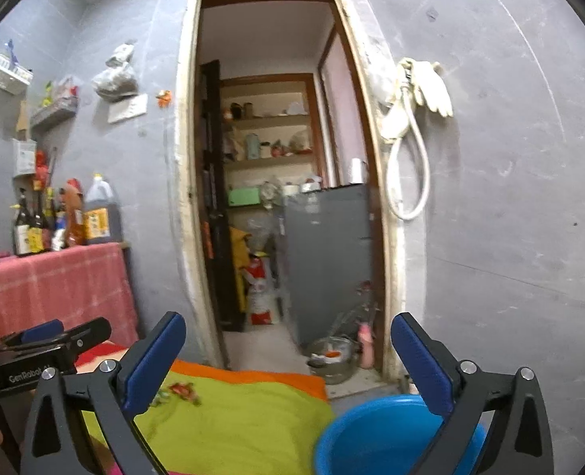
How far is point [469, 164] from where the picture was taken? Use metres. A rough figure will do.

0.54 m

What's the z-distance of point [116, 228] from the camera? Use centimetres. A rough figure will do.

68 cm

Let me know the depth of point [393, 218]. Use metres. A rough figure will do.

0.83 m

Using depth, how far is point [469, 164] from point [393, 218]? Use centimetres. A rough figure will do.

35 cm

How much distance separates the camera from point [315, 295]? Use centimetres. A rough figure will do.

119 cm

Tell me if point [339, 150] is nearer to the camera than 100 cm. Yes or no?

no

